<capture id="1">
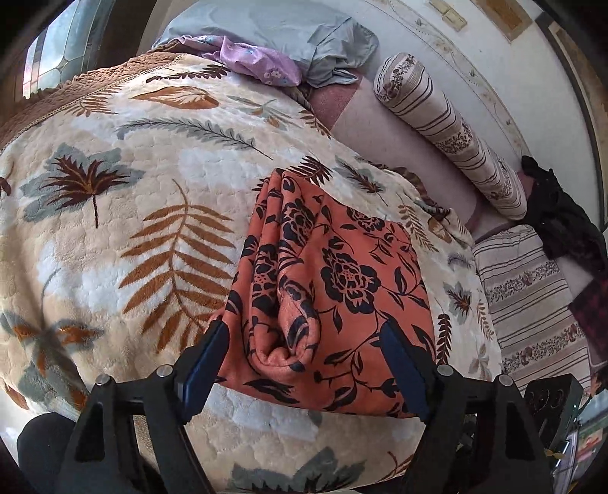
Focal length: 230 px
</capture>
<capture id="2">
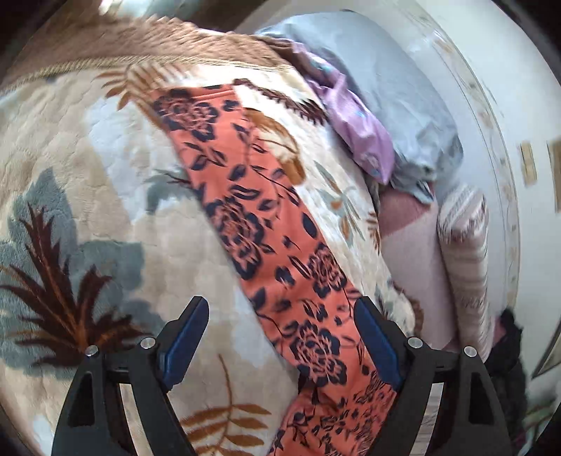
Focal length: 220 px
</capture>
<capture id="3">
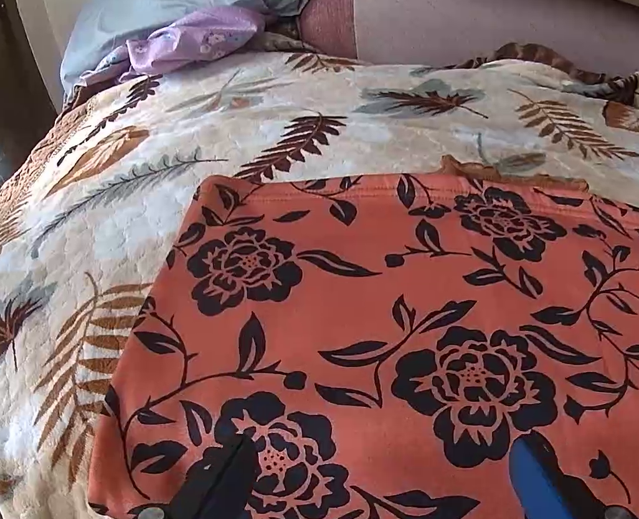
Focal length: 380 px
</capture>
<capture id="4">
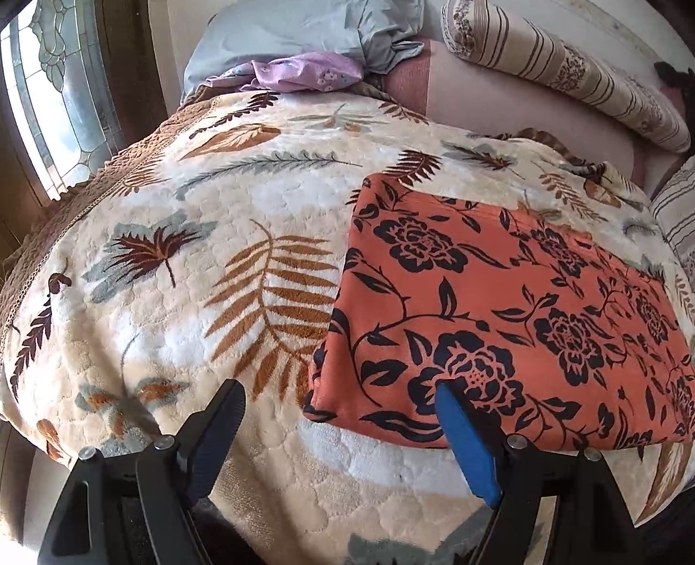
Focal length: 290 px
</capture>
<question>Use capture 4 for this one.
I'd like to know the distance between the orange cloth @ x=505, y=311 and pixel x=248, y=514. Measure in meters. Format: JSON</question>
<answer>{"value_m": 0.219}</answer>
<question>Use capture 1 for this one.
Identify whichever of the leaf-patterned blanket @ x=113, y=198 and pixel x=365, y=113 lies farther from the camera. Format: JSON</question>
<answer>{"value": "pixel x=365, y=113"}</answer>
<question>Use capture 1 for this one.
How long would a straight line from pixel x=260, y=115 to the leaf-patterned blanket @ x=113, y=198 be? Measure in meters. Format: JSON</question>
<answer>{"value_m": 0.360}</answer>
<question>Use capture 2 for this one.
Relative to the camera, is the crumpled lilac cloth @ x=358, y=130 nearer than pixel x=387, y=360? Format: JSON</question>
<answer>{"value": false}</answer>
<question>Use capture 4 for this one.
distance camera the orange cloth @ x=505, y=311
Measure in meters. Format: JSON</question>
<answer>{"value_m": 0.195}</answer>
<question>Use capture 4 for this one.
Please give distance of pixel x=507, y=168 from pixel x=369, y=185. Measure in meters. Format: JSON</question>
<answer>{"value_m": 0.313}</answer>
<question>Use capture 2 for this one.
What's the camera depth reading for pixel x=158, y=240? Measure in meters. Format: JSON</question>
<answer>{"value_m": 0.132}</answer>
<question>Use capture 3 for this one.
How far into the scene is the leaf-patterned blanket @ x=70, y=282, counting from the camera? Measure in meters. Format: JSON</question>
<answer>{"value_m": 0.283}</answer>
